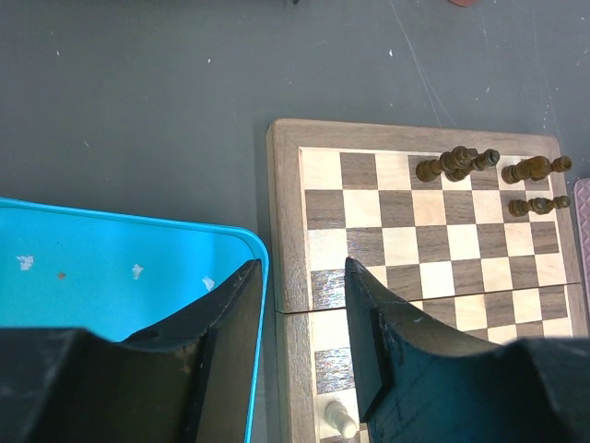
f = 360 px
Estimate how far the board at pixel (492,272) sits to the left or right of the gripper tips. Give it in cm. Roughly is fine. right 16 cm
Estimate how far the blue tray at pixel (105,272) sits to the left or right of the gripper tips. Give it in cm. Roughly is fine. left 13 cm
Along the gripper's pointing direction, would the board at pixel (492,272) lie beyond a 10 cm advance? nope
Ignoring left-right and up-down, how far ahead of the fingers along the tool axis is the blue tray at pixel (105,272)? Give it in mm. 47 mm
